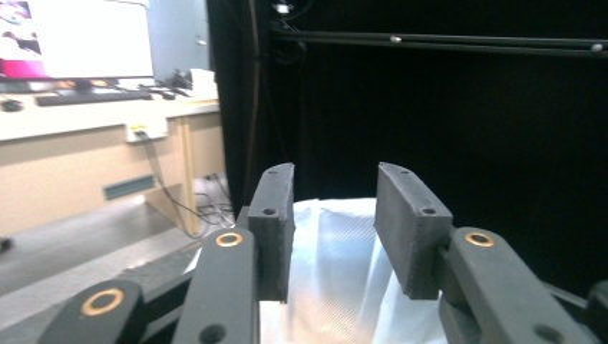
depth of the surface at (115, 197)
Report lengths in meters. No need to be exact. 1.3 metres.
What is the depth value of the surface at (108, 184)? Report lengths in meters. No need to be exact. 1.3 metres.
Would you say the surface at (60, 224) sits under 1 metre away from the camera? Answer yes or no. No.
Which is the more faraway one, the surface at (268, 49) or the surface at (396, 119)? The surface at (268, 49).
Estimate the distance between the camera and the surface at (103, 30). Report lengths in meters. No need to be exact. 1.4 metres.
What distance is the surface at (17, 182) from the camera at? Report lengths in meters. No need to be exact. 1.1 metres.
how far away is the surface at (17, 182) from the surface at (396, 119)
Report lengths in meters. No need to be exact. 1.3 metres.
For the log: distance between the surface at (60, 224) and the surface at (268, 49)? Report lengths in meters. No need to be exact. 1.5 metres.
